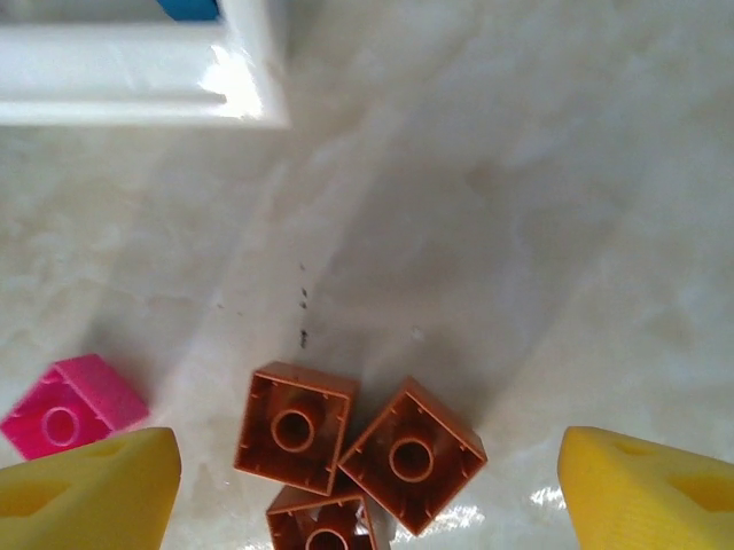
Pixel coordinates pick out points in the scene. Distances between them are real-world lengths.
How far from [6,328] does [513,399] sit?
0.194 meters

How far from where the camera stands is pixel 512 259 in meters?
0.150

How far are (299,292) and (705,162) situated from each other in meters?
0.140

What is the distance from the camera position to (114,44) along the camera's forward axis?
0.122 metres

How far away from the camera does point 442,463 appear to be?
0.468 feet

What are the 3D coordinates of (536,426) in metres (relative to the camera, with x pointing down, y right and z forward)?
(0.049, 0.056, 0.149)

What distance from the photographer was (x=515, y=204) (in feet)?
0.493

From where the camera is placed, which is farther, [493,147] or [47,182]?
[47,182]

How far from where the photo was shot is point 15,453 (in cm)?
17.4

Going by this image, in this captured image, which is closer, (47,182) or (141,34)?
(141,34)

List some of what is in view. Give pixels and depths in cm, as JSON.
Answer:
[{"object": "pink lego", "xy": [70, 415], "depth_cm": 15.0}]

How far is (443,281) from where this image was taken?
153 millimetres

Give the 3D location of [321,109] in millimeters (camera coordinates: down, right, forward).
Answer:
(-60, -16, 159)

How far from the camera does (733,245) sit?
141 mm

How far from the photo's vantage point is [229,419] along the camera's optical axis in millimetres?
163

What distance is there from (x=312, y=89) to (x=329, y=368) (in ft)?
0.324

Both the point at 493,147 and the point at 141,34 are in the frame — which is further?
the point at 493,147
